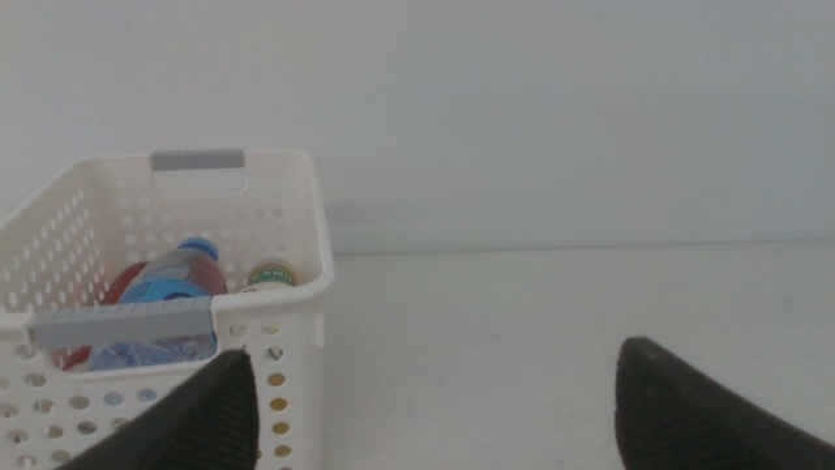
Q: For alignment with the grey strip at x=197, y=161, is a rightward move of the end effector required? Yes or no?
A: No
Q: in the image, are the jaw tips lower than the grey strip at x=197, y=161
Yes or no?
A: Yes.
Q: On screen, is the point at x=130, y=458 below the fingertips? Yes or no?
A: Yes.
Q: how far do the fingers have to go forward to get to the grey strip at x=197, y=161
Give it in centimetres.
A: Approximately 38.2 centimetres.
